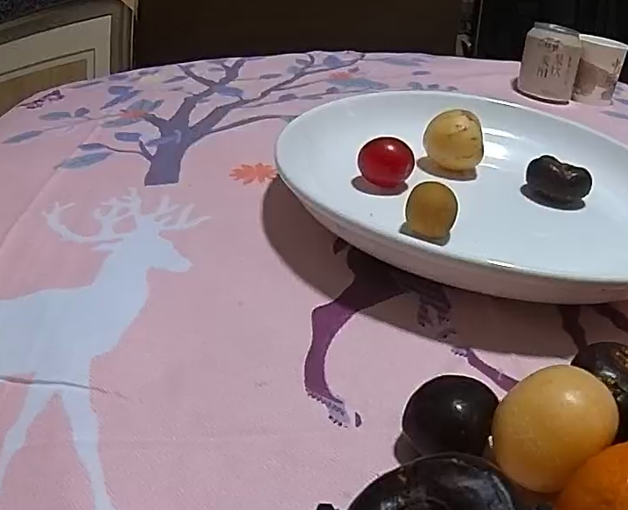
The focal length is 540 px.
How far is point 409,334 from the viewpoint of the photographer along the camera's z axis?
0.22 metres

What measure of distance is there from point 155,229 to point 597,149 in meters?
0.31

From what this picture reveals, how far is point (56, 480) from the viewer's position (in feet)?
0.51

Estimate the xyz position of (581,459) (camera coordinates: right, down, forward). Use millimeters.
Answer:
(72, 54, 125)

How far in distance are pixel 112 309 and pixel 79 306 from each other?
1.8 centimetres

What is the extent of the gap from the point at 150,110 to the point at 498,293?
39.3 cm

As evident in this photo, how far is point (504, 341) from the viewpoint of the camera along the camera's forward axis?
0.21 meters

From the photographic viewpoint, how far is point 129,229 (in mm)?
293

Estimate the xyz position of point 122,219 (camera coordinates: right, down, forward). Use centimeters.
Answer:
(-11.2, -2.5, 30.3)

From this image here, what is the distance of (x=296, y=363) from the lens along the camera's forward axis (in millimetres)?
203

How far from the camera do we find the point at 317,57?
0.65 meters

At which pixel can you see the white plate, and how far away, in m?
(616,249), 0.267 m

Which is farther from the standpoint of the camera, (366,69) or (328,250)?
(366,69)

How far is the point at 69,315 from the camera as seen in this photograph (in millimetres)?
229

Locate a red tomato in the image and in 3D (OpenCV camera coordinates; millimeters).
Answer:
(386,162), at (38, -52, 298)

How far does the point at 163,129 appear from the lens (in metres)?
0.43

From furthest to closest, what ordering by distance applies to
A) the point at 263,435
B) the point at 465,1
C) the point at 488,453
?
the point at 465,1
the point at 263,435
the point at 488,453

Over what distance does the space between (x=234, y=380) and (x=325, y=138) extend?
0.20m

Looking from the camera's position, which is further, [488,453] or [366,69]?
[366,69]
